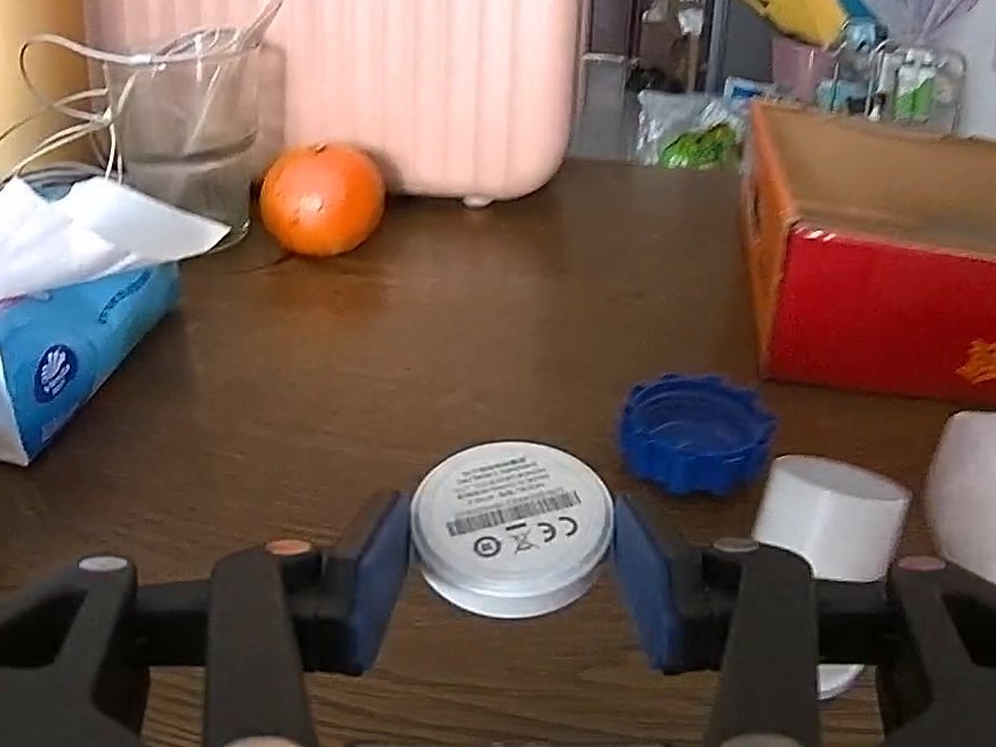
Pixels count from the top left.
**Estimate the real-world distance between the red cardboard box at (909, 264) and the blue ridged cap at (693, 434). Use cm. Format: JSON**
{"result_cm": 11}

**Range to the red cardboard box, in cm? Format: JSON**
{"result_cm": 30}

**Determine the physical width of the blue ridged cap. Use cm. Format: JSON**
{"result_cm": 5}

